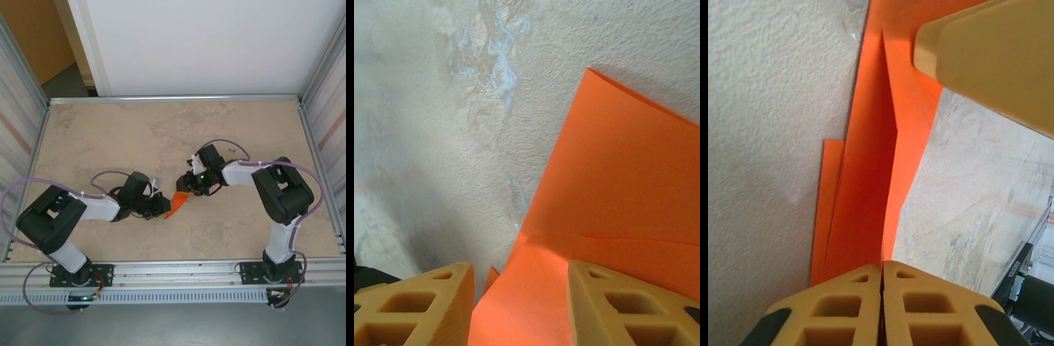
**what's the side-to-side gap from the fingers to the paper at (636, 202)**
right by 3 cm

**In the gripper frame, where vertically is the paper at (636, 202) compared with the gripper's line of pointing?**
up by 3 cm

